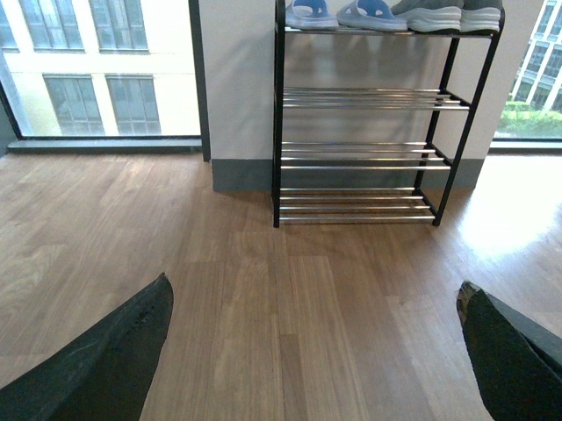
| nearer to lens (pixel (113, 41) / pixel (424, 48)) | Pixel (424, 48) |
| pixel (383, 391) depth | 604 millimeters |
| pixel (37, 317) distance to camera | 738 millimeters |
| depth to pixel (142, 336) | 82 millimeters |
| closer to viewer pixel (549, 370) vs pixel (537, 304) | Pixel (549, 370) |
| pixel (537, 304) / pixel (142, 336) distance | 927 millimeters |
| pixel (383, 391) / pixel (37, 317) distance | 714 millimeters |
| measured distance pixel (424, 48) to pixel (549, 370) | 1046 millimeters |
